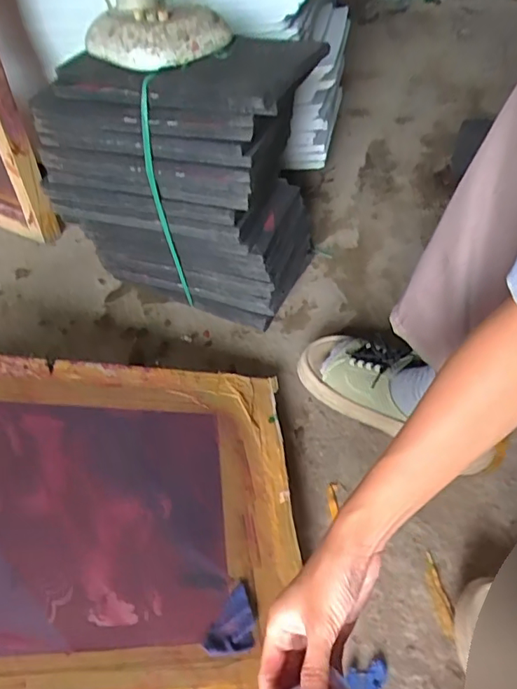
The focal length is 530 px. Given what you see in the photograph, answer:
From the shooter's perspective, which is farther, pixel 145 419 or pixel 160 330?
pixel 160 330

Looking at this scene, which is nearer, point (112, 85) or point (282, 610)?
point (282, 610)

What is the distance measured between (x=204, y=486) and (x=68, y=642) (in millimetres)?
183

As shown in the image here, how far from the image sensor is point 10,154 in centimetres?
84.6

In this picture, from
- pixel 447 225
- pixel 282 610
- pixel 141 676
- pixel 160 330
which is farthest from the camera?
pixel 160 330

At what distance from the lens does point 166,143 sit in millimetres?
606

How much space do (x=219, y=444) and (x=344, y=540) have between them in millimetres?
247

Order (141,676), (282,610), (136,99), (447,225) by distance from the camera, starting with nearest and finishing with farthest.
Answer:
(282,610), (141,676), (447,225), (136,99)

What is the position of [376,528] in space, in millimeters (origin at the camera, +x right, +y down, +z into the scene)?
(83, 129, 372)

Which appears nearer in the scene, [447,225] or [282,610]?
[282,610]

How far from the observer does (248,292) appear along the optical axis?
2.396ft

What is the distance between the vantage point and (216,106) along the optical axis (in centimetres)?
55.7

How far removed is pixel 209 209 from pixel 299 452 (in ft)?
1.027

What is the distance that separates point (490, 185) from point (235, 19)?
0.510 meters

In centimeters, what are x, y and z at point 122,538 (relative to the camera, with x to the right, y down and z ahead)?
(-12.6, 17.9, 49.3)

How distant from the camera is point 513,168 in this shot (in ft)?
1.373

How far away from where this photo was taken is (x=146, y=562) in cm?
48.4

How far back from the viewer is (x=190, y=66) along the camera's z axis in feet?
2.034

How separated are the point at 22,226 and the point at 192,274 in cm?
39.7

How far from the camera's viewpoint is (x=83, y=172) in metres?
0.681

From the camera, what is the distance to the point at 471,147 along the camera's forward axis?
3.663ft

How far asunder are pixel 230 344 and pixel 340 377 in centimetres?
18.8

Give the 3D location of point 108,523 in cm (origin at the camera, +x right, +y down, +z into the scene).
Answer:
(-14.0, 16.7, 49.7)
